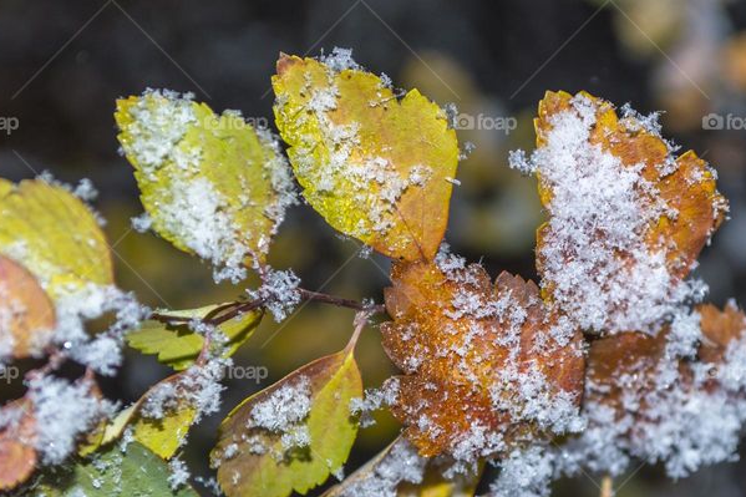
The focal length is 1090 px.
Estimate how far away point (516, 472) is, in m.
0.125
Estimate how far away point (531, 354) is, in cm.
11.7
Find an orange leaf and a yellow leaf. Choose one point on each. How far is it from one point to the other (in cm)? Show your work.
Orange leaf: at (617, 214), depth ~ 11.8 cm
Yellow leaf: at (368, 155), depth ~ 11.4 cm
Offset in the image plane ~ 2.7 cm
Depth offset = 11.8 - 11.4 = 0.4 cm
Straight-line distance = sqrt(offset in the image plane**2 + depth offset**2) = sqrt(2.7**2 + 0.4**2) = 2.7 cm
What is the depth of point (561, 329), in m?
0.118
